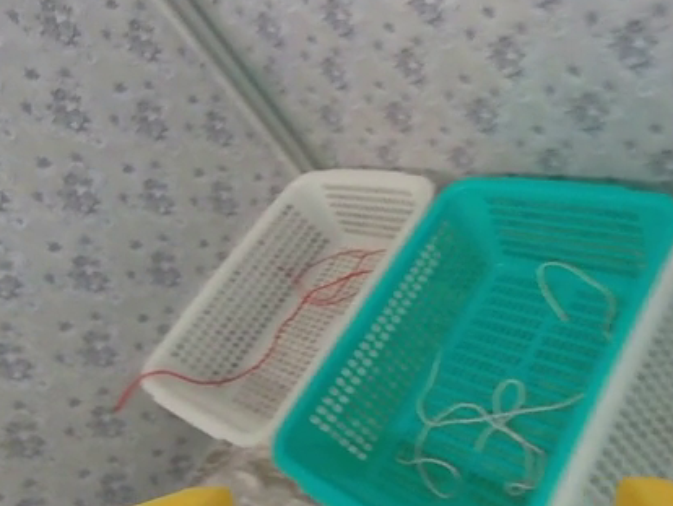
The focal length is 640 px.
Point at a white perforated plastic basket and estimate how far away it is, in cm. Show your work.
Pixel: (366, 183)
Edge pixels: (192, 425), (364, 170)
Span in pixels = √((364 − 192)² + (425 − 170)²) = 308 px
Actual span ≈ 36.0 cm
Distance from the camera = focal length × actual span ÷ span in pixels = 640 × 36.0 ÷ 308 = 74.8 cm
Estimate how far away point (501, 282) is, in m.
0.705
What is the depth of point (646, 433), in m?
0.465
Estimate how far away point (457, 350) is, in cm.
67.3
